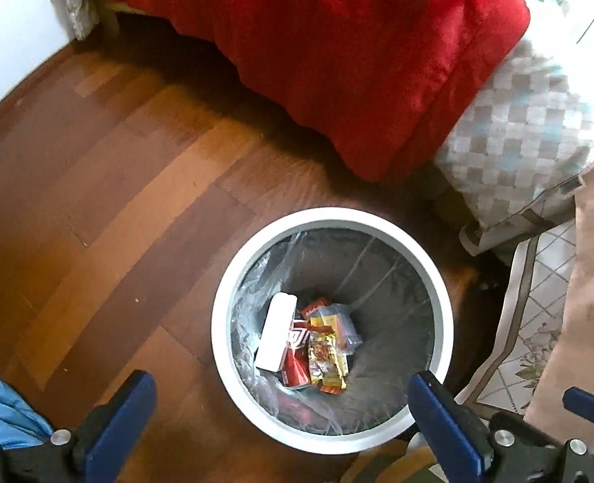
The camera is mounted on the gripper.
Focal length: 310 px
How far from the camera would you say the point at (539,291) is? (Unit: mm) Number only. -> 372
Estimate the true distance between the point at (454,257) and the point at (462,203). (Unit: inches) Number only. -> 5.0
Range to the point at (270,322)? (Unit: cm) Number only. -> 42.8
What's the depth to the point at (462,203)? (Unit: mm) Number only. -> 609
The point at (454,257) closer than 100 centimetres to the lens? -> yes
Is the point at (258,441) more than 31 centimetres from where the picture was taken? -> yes
